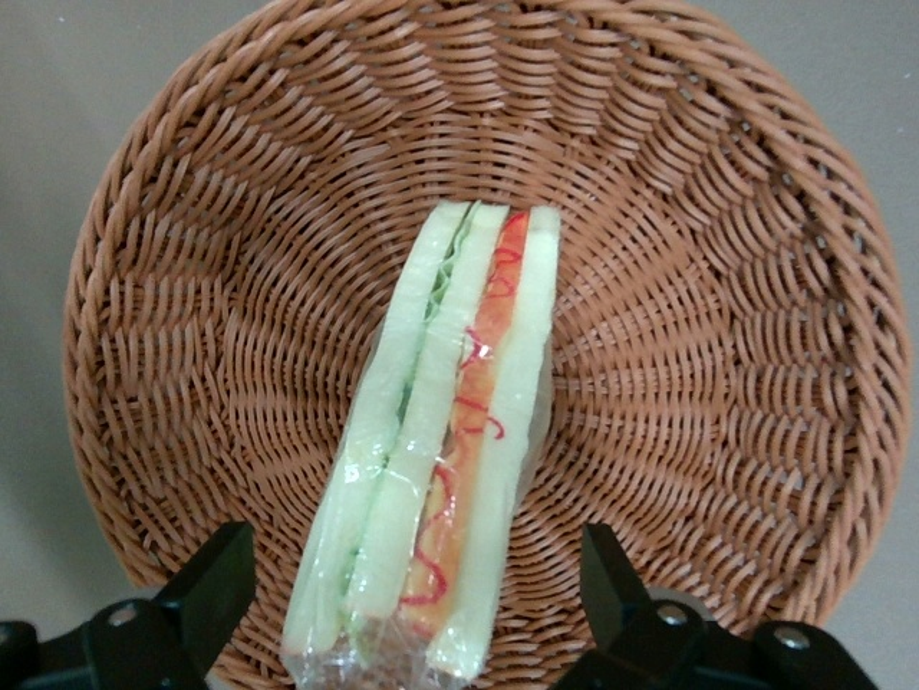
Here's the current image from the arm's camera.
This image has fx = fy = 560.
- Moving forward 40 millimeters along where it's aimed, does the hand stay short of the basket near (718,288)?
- yes
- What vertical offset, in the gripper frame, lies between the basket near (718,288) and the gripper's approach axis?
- 68 millimeters up
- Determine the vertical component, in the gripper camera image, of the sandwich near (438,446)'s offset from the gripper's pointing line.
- 30 millimeters up
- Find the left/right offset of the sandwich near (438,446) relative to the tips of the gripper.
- 6 millimeters to the right
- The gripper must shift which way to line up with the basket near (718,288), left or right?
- right
